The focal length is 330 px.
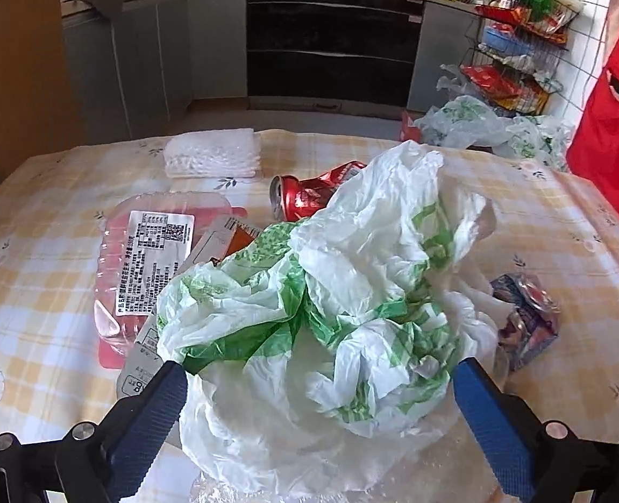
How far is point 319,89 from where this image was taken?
1.694 m

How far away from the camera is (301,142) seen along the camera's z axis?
46.5 cm

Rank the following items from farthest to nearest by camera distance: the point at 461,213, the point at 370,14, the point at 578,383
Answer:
the point at 370,14
the point at 578,383
the point at 461,213

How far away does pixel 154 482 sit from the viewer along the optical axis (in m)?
0.156

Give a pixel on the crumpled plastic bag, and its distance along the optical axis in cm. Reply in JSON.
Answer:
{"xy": [347, 297], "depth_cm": 11.4}

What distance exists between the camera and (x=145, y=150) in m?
0.449

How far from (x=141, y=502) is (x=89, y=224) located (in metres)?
0.304

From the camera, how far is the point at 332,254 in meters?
0.118

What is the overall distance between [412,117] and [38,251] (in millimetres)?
1597

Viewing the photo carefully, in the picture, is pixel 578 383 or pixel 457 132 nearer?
pixel 578 383

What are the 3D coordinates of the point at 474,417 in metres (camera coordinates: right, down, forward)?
(0.048, 0.048, 0.080)

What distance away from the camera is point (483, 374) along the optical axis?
85mm

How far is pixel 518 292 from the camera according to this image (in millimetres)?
267

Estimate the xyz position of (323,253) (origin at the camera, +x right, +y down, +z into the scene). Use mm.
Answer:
(5, 1, 118)

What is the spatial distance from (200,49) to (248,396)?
6.181 feet

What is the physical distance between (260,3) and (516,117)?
1.309 metres

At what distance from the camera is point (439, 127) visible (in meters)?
1.112

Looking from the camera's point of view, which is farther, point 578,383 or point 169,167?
point 169,167
